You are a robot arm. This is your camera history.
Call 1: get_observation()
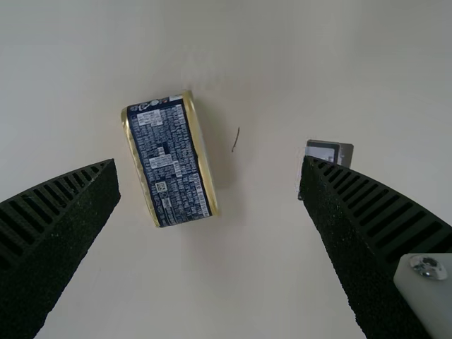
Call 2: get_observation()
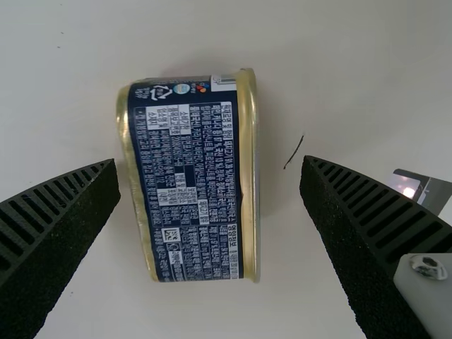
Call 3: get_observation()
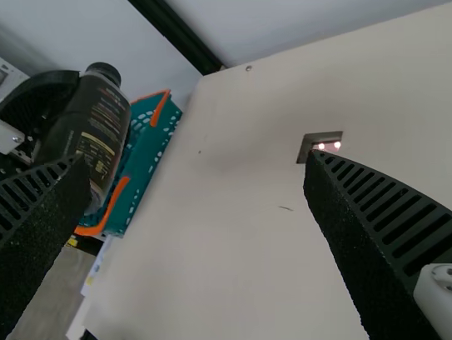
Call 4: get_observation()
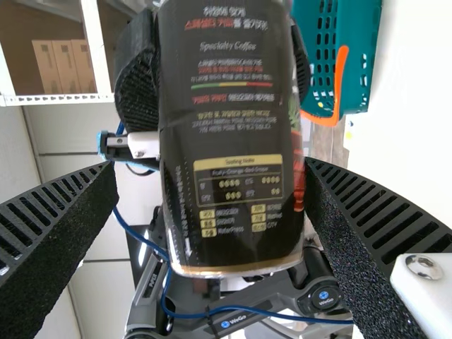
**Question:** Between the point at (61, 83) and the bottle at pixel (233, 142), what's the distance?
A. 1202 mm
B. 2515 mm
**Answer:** A.

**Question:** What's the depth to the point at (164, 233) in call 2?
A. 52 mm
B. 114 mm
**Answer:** B.

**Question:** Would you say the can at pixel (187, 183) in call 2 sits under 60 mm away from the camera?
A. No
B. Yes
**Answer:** A.

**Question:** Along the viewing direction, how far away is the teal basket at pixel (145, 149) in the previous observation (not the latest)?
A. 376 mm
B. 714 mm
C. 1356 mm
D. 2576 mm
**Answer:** B.

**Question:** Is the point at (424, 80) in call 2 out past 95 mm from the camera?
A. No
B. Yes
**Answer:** B.

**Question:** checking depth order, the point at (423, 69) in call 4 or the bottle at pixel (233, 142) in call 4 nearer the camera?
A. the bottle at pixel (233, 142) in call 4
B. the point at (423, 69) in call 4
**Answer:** A.

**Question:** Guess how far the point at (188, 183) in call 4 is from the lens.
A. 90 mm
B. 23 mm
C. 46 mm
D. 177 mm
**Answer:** A.

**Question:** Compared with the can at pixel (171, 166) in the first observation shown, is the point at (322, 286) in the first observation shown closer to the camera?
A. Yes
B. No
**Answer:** B.

